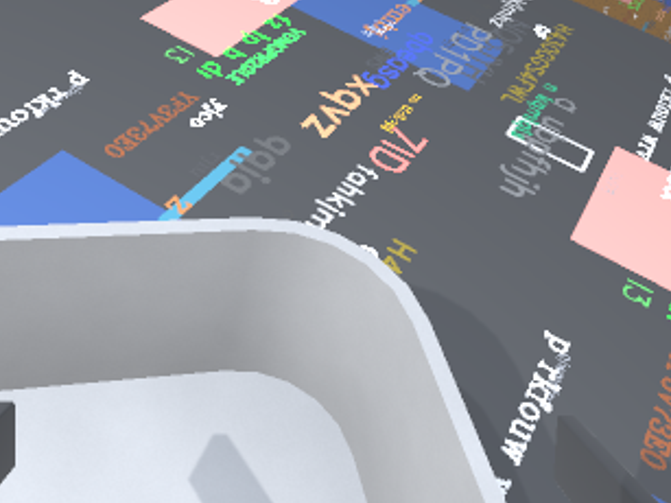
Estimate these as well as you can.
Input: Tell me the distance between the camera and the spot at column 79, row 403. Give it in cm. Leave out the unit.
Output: 22.2
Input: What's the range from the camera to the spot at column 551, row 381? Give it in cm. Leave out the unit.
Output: 26.9
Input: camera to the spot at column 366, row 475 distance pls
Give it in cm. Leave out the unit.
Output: 22.1
